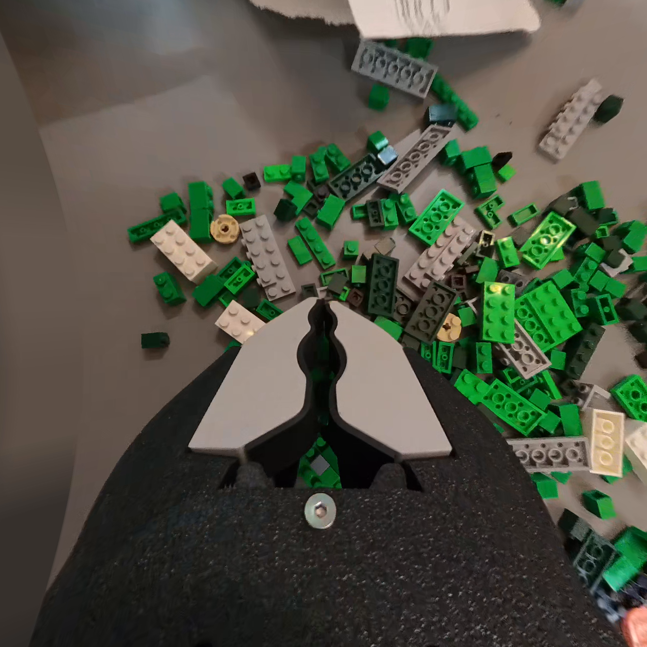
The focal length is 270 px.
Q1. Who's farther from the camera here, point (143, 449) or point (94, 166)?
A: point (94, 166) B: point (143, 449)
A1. A: point (94, 166)

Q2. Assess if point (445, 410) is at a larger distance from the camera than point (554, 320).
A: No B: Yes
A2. A: No

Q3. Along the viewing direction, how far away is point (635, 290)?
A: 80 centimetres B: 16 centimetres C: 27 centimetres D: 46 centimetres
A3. B: 16 centimetres

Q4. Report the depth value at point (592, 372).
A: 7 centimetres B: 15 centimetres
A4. B: 15 centimetres

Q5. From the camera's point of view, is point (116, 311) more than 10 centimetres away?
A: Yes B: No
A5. A: Yes

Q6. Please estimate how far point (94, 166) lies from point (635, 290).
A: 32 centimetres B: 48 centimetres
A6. A: 32 centimetres

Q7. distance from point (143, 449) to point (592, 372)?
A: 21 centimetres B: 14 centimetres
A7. A: 21 centimetres

